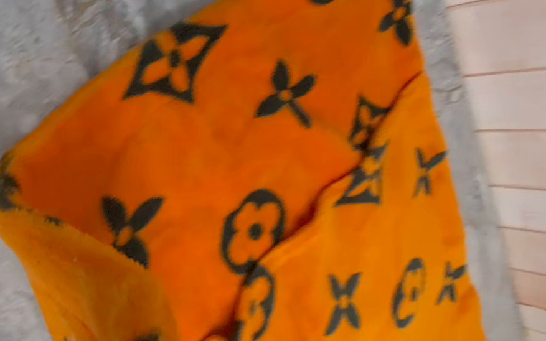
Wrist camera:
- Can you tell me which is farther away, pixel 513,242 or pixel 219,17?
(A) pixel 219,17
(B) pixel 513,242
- B
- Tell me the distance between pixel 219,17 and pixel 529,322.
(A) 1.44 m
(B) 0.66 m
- B
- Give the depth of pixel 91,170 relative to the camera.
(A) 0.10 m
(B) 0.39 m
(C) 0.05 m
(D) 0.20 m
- D
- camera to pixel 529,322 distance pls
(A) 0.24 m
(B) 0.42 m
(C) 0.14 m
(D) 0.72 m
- D
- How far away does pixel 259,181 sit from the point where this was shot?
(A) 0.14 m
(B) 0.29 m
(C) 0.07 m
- B
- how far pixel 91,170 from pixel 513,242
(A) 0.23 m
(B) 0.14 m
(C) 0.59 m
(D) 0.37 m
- C
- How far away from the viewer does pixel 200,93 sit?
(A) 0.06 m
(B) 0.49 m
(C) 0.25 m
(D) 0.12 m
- C
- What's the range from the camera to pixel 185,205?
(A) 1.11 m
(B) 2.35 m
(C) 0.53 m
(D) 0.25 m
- D
